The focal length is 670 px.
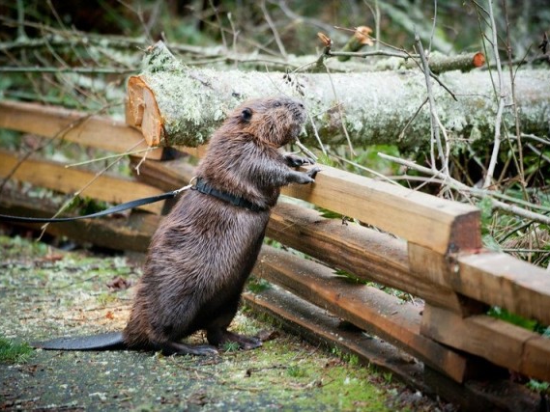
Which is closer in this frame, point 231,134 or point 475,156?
point 231,134

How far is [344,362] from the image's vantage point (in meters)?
3.51

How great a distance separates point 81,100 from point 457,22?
602 cm

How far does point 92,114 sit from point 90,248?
52.6 inches

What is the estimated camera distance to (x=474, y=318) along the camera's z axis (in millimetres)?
2760

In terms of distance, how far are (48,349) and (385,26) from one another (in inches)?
308

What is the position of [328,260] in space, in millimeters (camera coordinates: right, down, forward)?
(297, 303, 3733)

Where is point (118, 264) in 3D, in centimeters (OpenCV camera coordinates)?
(-136, 51, 583)

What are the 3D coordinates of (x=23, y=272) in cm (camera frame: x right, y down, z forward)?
(-212, 56, 568)

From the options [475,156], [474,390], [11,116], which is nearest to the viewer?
[474,390]

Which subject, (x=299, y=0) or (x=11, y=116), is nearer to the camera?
(x=11, y=116)

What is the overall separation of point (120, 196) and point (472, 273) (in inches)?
159

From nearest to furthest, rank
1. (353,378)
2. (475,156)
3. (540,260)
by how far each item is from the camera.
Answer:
(353,378) → (540,260) → (475,156)

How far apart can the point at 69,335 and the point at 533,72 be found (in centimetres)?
413

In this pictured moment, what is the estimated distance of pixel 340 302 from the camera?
3568 millimetres

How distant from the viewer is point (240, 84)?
439 cm

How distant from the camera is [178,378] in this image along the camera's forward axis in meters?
3.38

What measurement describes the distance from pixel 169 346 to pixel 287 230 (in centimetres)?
100

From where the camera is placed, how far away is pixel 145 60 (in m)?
4.30

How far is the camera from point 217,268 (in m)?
3.67

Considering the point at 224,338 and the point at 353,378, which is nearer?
the point at 353,378

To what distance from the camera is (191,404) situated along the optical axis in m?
3.02

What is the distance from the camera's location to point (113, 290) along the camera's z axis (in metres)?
5.15
